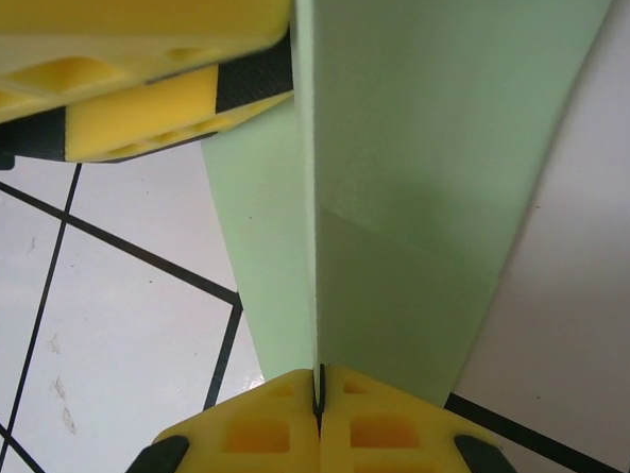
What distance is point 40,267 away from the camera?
18.0 centimetres

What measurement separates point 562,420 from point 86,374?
0.16m

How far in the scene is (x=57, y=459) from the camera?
161 mm

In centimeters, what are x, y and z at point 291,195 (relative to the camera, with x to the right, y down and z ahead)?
(-0.7, -1.2, 12.1)

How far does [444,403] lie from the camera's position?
96 millimetres

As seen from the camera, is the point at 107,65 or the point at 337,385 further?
the point at 337,385

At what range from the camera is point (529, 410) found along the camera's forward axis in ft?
0.29

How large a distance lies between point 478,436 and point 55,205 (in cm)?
18.4

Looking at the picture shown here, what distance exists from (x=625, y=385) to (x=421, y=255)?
0.05m

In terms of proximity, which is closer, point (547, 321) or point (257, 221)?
point (547, 321)

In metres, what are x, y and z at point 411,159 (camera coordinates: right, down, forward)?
(0.024, -0.019, 0.106)

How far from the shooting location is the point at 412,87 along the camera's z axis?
0.346ft

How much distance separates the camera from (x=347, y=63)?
115 millimetres

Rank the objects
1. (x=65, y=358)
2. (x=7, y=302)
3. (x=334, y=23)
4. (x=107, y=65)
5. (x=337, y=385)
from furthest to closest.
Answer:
(x=7, y=302) > (x=65, y=358) > (x=334, y=23) > (x=337, y=385) > (x=107, y=65)

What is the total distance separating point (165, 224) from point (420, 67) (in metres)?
0.10

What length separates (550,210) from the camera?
0.09 metres

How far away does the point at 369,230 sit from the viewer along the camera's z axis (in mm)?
112

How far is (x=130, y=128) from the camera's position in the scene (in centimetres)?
9.7

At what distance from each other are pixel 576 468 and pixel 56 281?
0.18 m

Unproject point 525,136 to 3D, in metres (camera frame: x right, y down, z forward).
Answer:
(0.046, -0.022, 0.093)

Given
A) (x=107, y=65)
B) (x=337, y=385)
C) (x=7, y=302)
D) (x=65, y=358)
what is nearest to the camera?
(x=107, y=65)

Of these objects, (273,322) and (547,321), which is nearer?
(547,321)

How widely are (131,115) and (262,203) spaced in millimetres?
44
